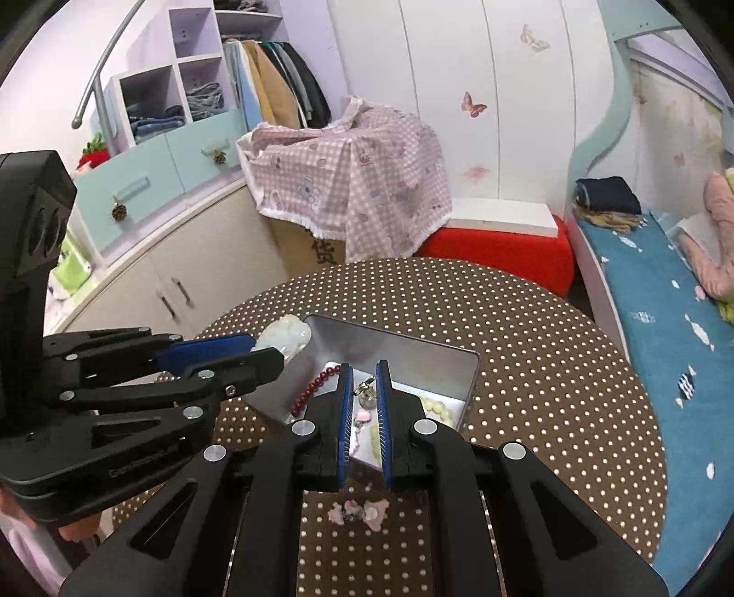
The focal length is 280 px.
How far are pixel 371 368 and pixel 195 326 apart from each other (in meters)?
0.805

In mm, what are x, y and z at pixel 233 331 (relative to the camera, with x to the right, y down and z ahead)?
(-178, 43, 351)

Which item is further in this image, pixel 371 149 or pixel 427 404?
pixel 371 149

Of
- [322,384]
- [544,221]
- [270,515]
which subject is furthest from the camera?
[544,221]

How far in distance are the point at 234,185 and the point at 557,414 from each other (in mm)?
1114

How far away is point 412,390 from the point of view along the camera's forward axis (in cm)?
23.6

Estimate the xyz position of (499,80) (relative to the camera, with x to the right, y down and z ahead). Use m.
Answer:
(0.629, -1.033, 0.943)

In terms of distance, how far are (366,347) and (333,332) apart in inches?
1.21

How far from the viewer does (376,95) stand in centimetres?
121.0

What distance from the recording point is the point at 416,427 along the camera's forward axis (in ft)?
0.242

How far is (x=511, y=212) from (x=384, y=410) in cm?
137.6

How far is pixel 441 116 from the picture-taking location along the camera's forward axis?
3.892 feet

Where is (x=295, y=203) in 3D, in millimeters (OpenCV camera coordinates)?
(-245, -328, 923)

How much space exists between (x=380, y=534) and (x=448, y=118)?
5.037 feet

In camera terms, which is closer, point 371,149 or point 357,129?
point 371,149

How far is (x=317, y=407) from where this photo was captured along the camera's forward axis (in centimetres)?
8.9

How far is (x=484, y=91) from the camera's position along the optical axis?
1013 mm

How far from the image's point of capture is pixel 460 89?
3.463ft

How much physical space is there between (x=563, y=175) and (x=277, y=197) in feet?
4.452

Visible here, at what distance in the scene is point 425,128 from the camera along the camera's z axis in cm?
111.3

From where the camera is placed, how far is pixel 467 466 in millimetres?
57

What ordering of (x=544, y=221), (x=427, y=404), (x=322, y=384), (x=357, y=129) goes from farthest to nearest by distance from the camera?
(x=544, y=221), (x=357, y=129), (x=322, y=384), (x=427, y=404)

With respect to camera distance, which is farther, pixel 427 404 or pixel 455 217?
pixel 455 217
